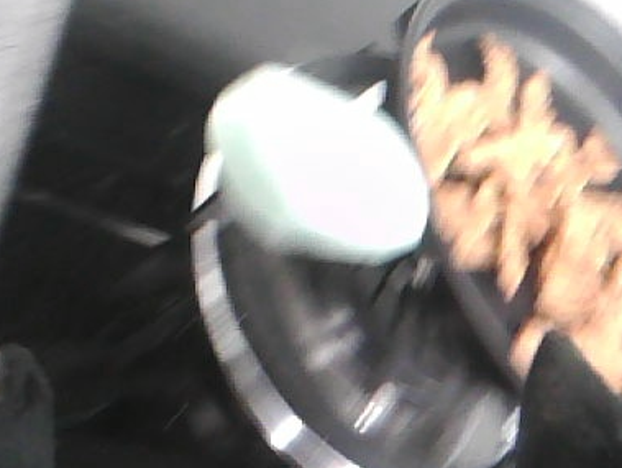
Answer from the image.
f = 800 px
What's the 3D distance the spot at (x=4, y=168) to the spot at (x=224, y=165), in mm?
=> about 127 millimetres
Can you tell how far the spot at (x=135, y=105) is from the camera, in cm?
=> about 27.5 centimetres
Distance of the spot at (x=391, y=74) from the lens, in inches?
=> about 8.9 inches
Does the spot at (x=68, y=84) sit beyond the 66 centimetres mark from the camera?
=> no
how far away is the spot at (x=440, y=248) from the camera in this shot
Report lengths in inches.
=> about 8.0 inches
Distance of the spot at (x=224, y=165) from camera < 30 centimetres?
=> yes
